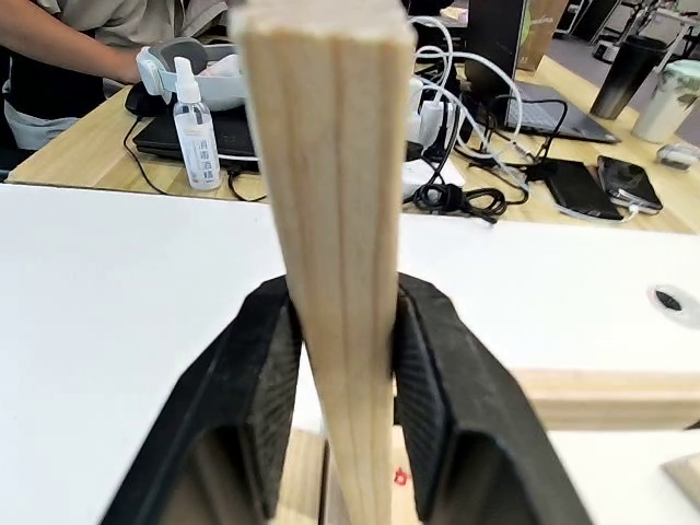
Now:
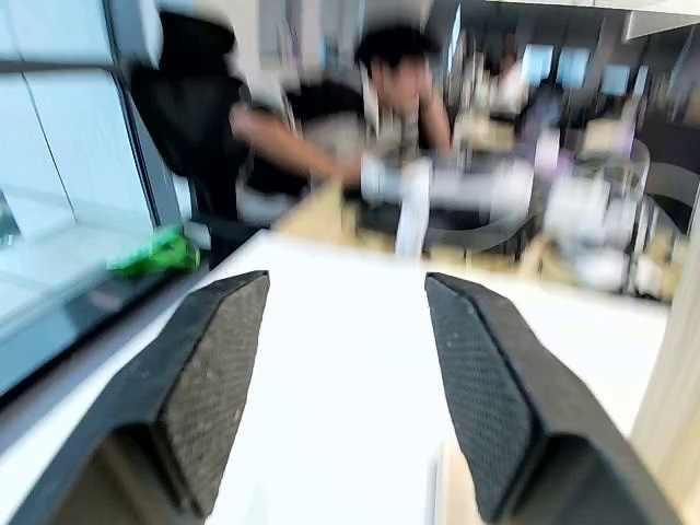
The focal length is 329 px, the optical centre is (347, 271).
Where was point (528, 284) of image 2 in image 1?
hidden
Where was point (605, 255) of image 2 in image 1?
[418, 164]
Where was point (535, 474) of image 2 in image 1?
on the gripper
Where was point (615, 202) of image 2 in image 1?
[429, 103]
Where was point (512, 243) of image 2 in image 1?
hidden
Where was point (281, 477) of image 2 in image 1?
out of view
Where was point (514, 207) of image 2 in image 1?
hidden
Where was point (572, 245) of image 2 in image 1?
hidden
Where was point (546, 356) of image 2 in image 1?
on the gripper
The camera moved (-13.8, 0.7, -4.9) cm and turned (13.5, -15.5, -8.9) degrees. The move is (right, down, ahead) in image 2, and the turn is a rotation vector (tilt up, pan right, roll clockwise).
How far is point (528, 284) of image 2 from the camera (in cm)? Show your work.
In image 1: hidden, so can't triangulate
Depth ≈ 43.5 cm
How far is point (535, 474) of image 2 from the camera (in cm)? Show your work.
In image 1: it moves with the camera, so can't triangulate
Depth ≈ 5.2 cm
